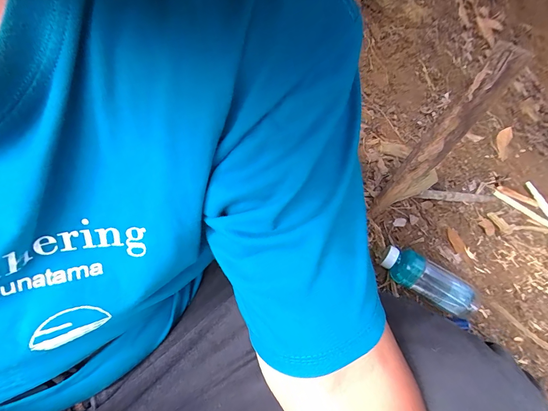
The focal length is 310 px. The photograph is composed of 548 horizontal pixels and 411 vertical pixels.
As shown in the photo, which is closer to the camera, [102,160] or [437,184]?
[102,160]

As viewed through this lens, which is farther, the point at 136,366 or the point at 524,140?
the point at 524,140

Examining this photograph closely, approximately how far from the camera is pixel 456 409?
0.230 metres

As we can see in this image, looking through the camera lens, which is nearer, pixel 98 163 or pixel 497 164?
pixel 98 163

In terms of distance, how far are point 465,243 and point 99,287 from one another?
859 millimetres

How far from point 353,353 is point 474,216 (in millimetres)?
866

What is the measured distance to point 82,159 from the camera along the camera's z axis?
0.164 meters

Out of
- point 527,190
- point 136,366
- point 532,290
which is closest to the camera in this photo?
point 136,366

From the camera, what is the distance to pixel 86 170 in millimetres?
167

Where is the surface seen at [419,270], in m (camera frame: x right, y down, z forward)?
(0.294, 0.131, 0.613)

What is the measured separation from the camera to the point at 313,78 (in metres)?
0.150

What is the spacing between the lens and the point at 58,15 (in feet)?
0.441

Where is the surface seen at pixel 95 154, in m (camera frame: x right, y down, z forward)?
(-0.093, -0.027, 0.163)

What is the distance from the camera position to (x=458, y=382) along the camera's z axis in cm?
23.8

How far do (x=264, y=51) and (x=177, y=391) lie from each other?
27.8cm

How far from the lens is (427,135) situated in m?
0.545

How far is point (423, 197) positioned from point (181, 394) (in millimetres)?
737

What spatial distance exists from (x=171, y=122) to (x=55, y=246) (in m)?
0.103

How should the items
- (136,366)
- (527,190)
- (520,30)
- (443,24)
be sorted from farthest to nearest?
(520,30)
(443,24)
(527,190)
(136,366)

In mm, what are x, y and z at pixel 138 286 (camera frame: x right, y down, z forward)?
(-85, 52, 199)

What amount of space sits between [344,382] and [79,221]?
18.7 centimetres

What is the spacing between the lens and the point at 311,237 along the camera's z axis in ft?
0.528

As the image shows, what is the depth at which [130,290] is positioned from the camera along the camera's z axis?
198 millimetres
